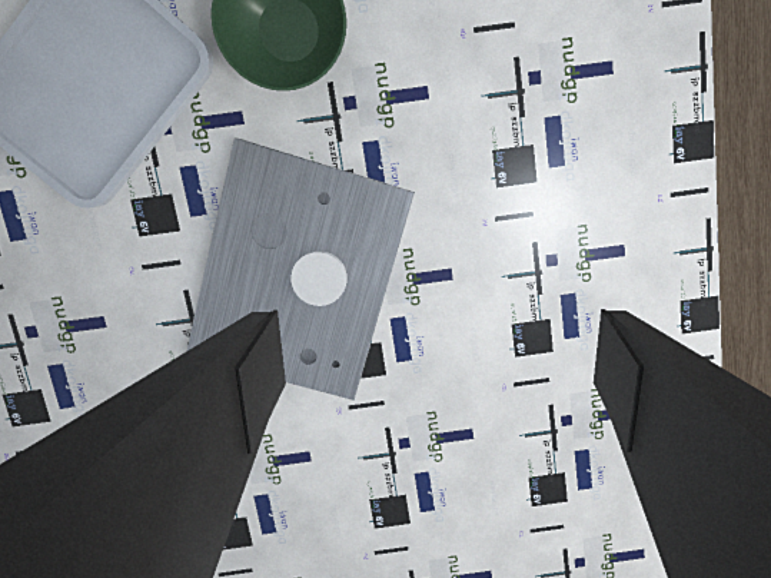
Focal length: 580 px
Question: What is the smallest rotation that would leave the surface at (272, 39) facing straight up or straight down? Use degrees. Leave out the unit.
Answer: 0

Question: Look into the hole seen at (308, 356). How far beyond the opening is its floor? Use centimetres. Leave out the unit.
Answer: 0.9

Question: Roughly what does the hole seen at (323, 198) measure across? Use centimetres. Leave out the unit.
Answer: 1.0

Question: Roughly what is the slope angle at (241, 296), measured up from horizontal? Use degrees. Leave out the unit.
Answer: 0

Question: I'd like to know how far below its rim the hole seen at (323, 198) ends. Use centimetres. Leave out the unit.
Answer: 0.9

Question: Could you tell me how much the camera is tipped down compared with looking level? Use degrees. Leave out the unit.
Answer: 77

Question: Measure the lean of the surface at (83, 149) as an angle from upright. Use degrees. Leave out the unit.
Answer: 90

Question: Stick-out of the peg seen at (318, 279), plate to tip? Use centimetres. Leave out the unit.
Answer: 0.8

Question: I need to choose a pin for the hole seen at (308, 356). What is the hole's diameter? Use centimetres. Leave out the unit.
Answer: 1.5

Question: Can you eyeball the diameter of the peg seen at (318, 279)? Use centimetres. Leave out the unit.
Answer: 4.5

